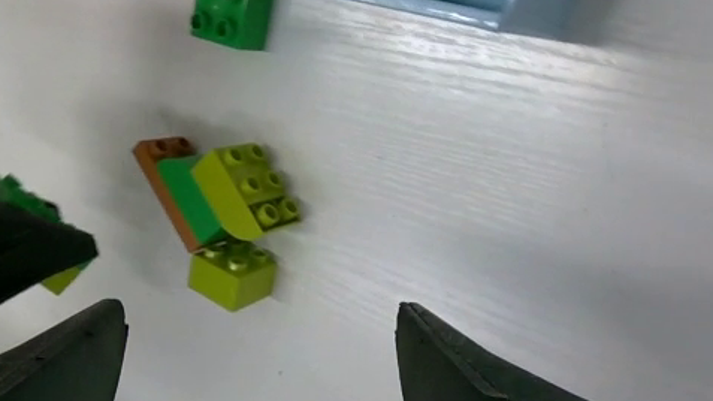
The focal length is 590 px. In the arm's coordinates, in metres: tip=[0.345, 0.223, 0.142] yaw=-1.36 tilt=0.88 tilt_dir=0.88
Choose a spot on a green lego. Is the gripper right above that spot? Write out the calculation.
Green lego: pixel (232, 3)
Spot straight below the gripper: (448, 233)
Gap right in the image ~ -0.096 m
Gap up in the image ~ 0.096 m
Image right, in the arm's axes = (cos(yaw), sin(yaw)) = (cos(-1.36), sin(-1.36)) = (0.209, -0.978)
Image up, in the arm's axes = (-sin(yaw), cos(yaw)) = (0.978, 0.209)
Move = gap right * image right + gap up * image up = -0.096 * (0.209, -0.978) + 0.096 * (0.978, 0.209) = (0.074, 0.114) m
Goal = tip + move = (0.345, 0.223) + (0.074, 0.114) = (0.419, 0.337) m
Distance to move = sqrt(0.074**2 + 0.114**2) = 0.136 m
Lined up (within 0.02 m)? 0.136 >= 0.02, so no
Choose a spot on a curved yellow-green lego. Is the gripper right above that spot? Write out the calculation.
Curved yellow-green lego: pixel (235, 177)
Spot straight below the gripper: (448, 233)
Gap right in the image ~ -0.091 m
Gap up in the image ~ 0.019 m
Image right, in the arm's axes = (cos(yaw), sin(yaw)) = (cos(-1.36), sin(-1.36)) = (0.209, -0.978)
Image up, in the arm's axes = (-sin(yaw), cos(yaw)) = (0.978, 0.209)
Move = gap right * image right + gap up * image up = -0.091 * (0.209, -0.978) + 0.019 * (0.978, 0.209) = (0.000, 0.093) m
Goal = tip + move = (0.345, 0.223) + (0.000, 0.093) = (0.345, 0.316) m
Distance to move = sqrt(0.000**2 + 0.093**2) = 0.093 m
Lined up (within 0.02 m)? 0.093 >= 0.02, so no
